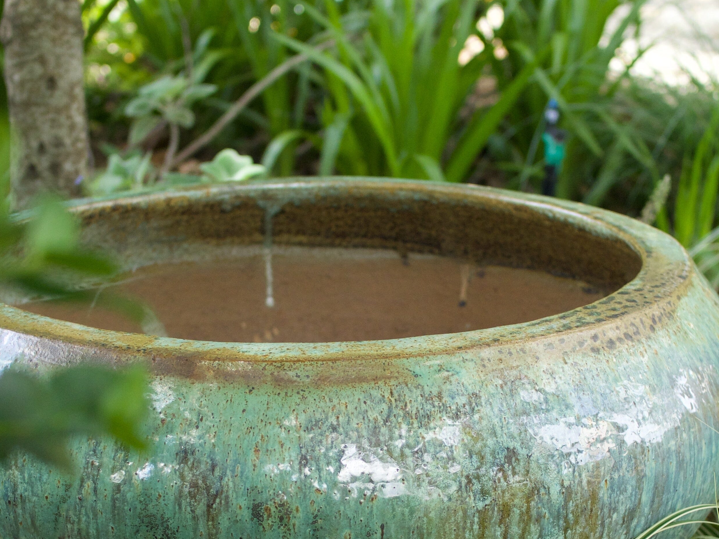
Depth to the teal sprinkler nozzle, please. 135.0 cm.
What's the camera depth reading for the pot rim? 91.1 cm.
